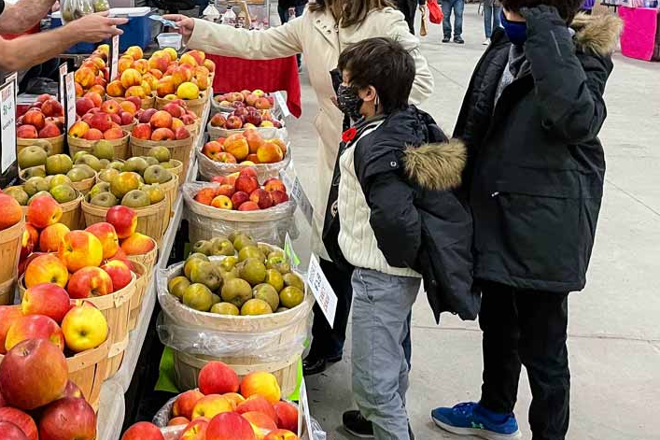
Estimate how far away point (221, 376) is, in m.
2.010
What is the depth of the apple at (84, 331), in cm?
149.0
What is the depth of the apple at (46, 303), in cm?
151.8
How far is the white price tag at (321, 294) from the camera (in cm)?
235.0
